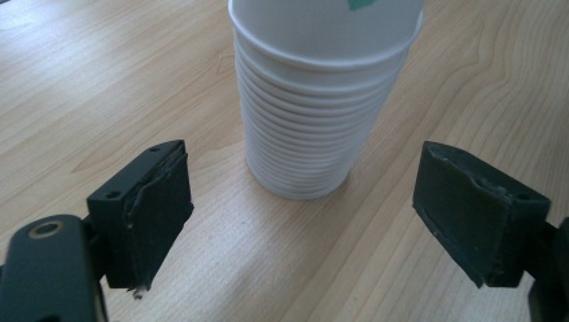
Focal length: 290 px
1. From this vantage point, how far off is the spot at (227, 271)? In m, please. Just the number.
0.162
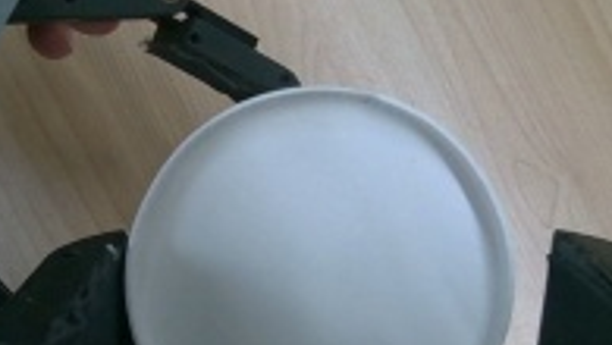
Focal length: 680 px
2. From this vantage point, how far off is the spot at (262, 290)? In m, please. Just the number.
0.085
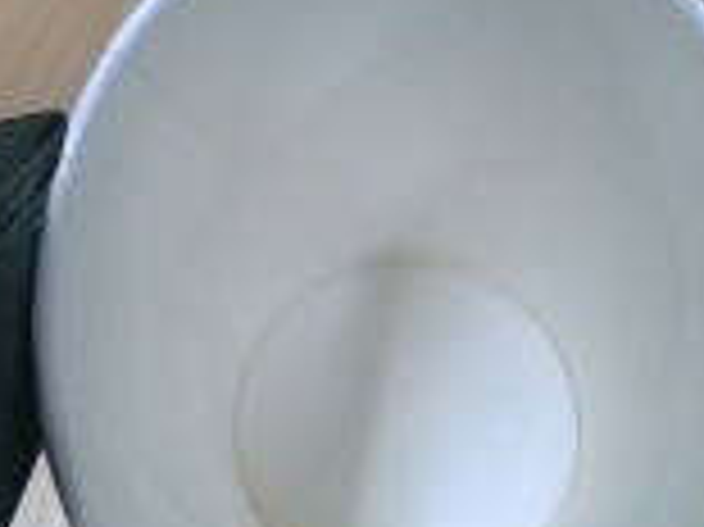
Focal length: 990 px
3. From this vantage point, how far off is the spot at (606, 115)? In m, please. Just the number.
0.106
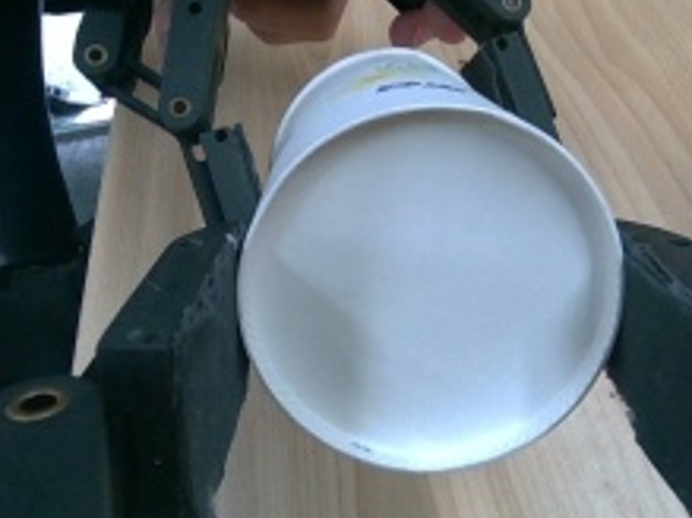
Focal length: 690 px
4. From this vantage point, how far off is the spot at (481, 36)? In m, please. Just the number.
0.167
